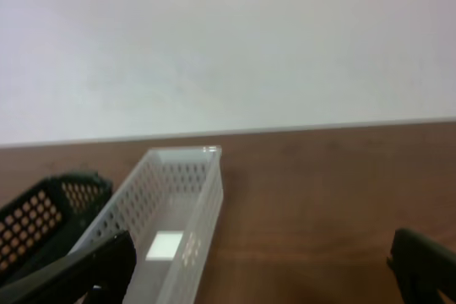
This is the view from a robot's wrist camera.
the black basket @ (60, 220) distance along gripper axis	26.0 cm
the black basket offset from gripper (L/R)	left by 30.4 cm
